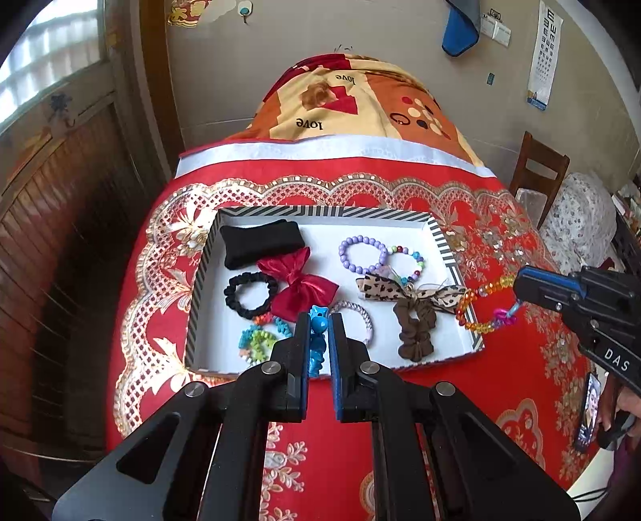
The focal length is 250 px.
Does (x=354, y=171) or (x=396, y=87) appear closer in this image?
(x=354, y=171)

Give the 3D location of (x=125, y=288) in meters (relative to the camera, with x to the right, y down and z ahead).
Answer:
(-0.276, 0.038, 0.275)

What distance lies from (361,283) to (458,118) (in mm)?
800

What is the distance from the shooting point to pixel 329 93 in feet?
1.57

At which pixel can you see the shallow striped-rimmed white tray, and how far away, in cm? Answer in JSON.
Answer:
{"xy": [439, 237], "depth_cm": 33.6}

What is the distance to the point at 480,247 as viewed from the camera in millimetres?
378

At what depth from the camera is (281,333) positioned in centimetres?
26.1

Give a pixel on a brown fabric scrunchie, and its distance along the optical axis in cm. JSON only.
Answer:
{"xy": [415, 325], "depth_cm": 25.8}

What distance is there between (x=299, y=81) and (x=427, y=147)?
343 mm

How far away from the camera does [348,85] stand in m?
0.50

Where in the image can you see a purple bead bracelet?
(363,255)

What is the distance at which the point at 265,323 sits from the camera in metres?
0.26

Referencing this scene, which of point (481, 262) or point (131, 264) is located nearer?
point (131, 264)

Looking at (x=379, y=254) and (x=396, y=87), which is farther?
(x=396, y=87)

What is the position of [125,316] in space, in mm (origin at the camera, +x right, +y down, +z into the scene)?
(-257, 73, 251)

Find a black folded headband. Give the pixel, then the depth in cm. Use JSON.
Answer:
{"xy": [261, 243], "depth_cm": 30.3}

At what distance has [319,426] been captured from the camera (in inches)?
8.17

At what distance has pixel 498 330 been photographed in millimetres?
280

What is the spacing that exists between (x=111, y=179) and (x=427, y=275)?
0.62 metres

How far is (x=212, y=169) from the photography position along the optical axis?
37.2cm

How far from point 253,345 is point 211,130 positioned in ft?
2.23
